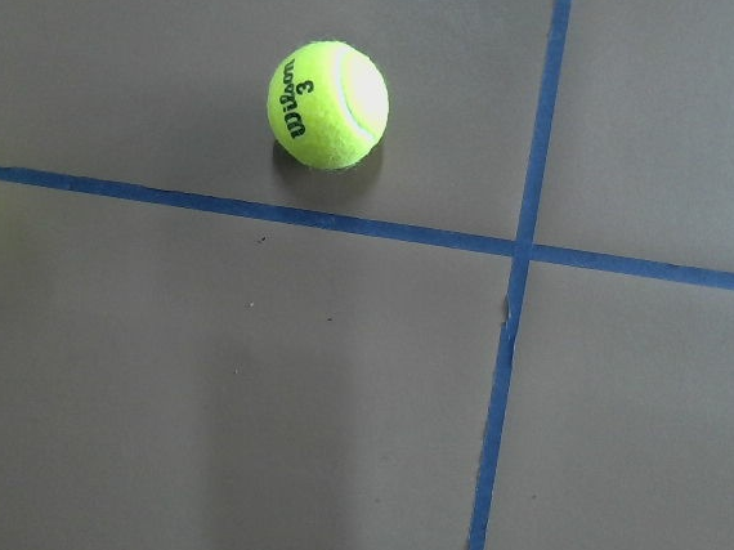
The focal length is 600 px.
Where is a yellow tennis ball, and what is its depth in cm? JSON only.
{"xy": [326, 90], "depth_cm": 30.1}
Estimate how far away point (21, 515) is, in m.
0.383
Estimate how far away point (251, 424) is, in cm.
37.3
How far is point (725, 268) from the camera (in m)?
0.355
